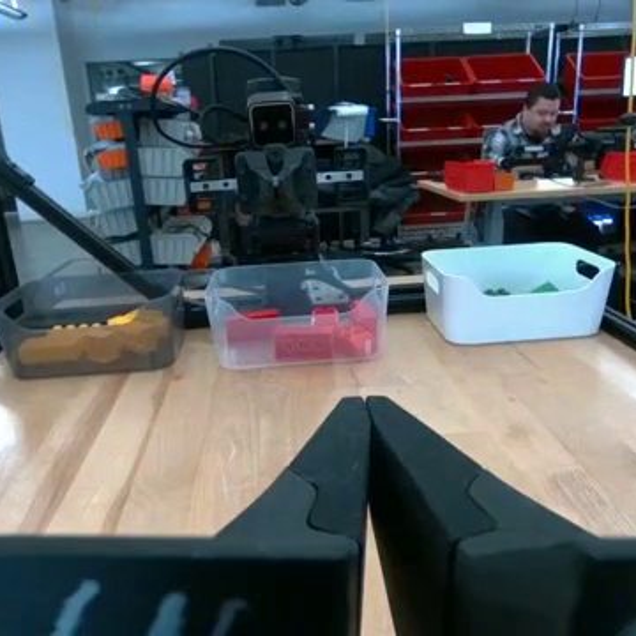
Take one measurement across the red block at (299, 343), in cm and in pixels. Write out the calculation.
True size ≈ 5.6 cm
Edge pixels: (274, 343), (331, 343)
Size in the image = 331 − 274 = 57 px
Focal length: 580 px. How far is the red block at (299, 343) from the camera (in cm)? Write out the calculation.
Depth = focal length × true size / size in the image = 580 × 5.6 / 57 = 57.0 cm
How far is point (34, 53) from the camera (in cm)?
393.3
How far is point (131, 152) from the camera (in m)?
2.331
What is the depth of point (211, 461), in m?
0.426
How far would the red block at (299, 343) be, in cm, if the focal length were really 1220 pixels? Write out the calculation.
Depth = focal length × true size / size in the image = 1220 × 5.6 / 57 = 119.9 cm
